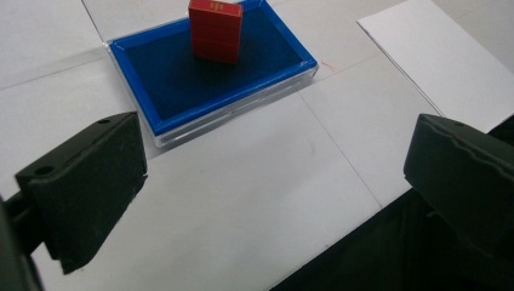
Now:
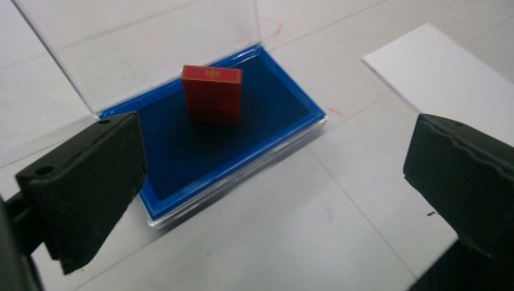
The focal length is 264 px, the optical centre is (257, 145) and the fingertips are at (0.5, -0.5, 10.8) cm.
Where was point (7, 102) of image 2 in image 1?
[21, 28]
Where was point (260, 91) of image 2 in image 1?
[258, 37]
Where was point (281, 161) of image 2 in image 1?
[274, 102]
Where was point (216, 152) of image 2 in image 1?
[214, 86]
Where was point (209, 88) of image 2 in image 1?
[212, 20]
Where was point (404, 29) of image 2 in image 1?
out of view
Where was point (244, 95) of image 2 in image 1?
[244, 39]
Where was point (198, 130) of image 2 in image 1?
[199, 65]
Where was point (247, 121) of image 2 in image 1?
[245, 63]
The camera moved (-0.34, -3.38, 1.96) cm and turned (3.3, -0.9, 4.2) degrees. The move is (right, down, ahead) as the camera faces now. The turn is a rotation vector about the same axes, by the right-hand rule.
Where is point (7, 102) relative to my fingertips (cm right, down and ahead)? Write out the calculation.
Same point in image 1: (21, 28)
Lens distortion: small
Without the rotation = (21, 28) rotated by (-3.3, 0.9, -4.2) degrees = (26, 64)
Disparity in y = 64 - 102 = -38 px
Pixels from centre = 64 - 145 = -81 px
Depth = (focal length * move down - pixels from centre * move ahead) / disparity = (264 * (-3.38) - (-81) * 1.96) / (-38) = (-892.32 - (-158.76)) / (-38) = -733.56 / (-38) = 19.3 cm
Right of the camera = (x - centre x) * depth / focal length = (7 - 257) * 19.3 / 264 = -18.3 cm
Down from the camera = (y - centre y) * depth / focal length = (102 - 145) * 19.3 / 264 = -3.1 cm
Offset = (right, down, depth) - fingertips = (-18.3, -3.1, 19.3) - (0.5, -0.5, 10.8) = (-18.8, -2.6, 8.5) cm
Is that point where the fingertips would close? no
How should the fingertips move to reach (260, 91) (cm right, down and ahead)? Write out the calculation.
Same point in image 1: (258, 37)
Lens distortion: small
Without the rotation = (258, 37) rotated by (-3.3, 0.9, -4.2) degrees = (255, 54)
Disparity in y = 54 - 91 = -37 px
Pixels from centre = 54 - 145 = -91 px
Depth = (focal length * move down - pixels from centre * move ahead) / disparity = (264 * (-3.38) - (-91) * 1.96) / (-37) = (-892.32 - (-178.36)) / (-37) = -713.96 / (-37) = 19.3 cm
Right of the camera = (x - centre x) * depth / focal length = (260 - 257) * 19.3 / 264 = 0.2 cm
Down from the camera = (y - centre y) * depth / focal length = (91 - 145) * 19.3 / 264 = -3.9 cm
Offset = (right, down, depth) - fingertips = (0.2, -3.9, 19.3) - (0.5, -0.5, 10.8) = (-0.3, -3.4, 8.5) cm
Is that point where the fingertips would close? no
